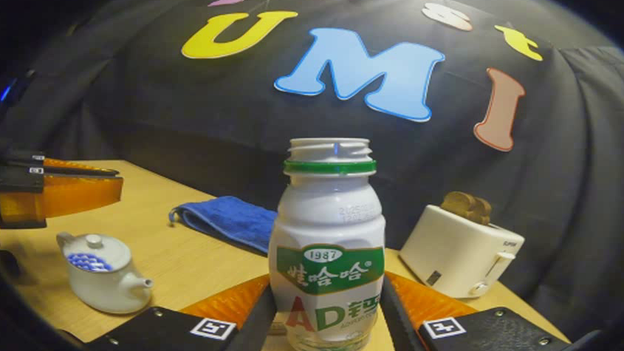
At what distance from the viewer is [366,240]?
98mm

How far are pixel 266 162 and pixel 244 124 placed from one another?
0.127 metres

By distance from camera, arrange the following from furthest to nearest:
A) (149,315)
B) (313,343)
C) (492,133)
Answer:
(492,133) → (313,343) → (149,315)

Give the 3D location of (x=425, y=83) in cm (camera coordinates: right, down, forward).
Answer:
(27.9, -26.8, 52.2)

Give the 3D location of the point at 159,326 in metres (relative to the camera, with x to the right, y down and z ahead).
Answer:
(-0.057, 0.061, 0.060)

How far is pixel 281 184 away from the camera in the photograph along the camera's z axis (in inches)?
23.53

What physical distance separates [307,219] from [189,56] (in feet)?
2.371

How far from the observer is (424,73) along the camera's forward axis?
0.521 m

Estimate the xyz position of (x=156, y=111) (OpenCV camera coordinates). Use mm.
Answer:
(-437, -226, 571)

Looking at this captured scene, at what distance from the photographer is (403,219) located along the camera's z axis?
548 millimetres

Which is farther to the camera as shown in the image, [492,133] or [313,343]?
[492,133]

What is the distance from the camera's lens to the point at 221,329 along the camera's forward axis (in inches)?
2.61

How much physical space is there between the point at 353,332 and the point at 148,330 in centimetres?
10.3

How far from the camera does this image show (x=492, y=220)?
51.7 cm

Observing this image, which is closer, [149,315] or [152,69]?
[149,315]

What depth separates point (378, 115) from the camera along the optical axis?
21.44 inches

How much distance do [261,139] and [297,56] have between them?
266mm

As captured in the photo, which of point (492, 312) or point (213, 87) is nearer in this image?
point (492, 312)

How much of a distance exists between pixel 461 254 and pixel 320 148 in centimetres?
32.2

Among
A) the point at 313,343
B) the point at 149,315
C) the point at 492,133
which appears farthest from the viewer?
the point at 492,133

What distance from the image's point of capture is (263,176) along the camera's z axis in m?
0.601

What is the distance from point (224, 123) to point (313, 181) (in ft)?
1.866

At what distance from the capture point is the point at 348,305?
0.099 m
